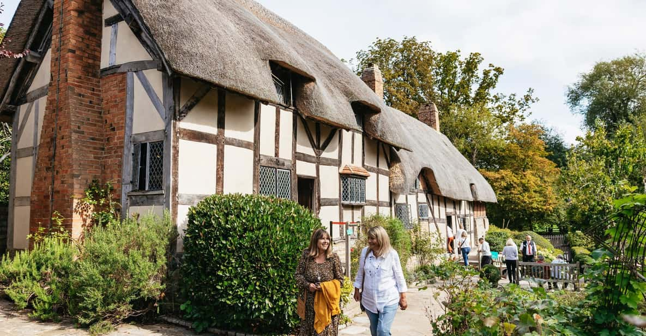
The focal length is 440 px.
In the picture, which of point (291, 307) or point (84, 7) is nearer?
point (291, 307)

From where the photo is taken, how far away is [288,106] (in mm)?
9242

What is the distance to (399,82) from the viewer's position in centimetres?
2955

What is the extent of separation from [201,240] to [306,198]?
15.0 feet

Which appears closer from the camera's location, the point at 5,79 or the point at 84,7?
the point at 84,7

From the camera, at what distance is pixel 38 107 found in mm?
8891

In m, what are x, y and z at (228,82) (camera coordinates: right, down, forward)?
(-1.47, -1.32, 6.78)

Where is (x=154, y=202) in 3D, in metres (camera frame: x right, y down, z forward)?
(-2.66, 0.54, 6.88)

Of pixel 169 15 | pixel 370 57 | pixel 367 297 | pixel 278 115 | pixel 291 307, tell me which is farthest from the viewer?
pixel 370 57

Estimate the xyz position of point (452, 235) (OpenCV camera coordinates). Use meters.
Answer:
(5.55, 2.88, 18.67)

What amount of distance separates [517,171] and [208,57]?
84.1ft

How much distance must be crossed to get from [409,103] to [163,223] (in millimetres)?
24874

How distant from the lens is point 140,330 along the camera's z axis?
230 inches

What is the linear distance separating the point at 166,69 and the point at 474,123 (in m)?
24.8

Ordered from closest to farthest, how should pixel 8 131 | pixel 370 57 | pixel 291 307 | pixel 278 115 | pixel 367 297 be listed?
pixel 367 297 < pixel 291 307 < pixel 278 115 < pixel 8 131 < pixel 370 57

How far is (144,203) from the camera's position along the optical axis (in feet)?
22.9

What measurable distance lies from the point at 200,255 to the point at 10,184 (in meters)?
6.20

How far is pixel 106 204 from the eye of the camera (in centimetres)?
739

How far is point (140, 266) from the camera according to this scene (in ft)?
19.3

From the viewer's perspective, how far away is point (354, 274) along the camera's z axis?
9859 millimetres

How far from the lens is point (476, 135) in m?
28.4

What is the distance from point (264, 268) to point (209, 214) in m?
1.11

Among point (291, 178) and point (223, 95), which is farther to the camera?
point (291, 178)
